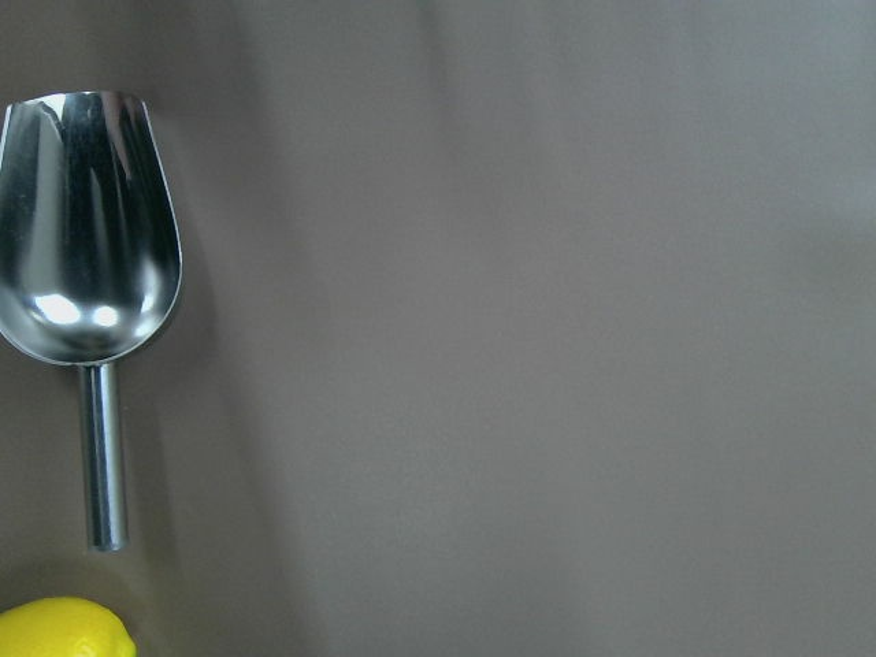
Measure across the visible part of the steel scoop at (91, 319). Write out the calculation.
Real size ≈ 23.5 cm
Endpoints: (91, 92), (91, 545)
Size in the image = 545 - 92 = 453 px
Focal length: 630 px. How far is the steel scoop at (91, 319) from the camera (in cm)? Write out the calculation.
Distance = focal length · real size / size in the image = 630 · 23.5 / 453 = 32.7 cm
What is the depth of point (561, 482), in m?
0.395
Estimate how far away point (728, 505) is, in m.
0.407
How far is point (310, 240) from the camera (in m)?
0.364
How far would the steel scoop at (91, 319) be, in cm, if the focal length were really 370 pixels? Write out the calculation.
Distance = focal length · real size / size in the image = 370 · 23.5 / 453 = 19.2 cm
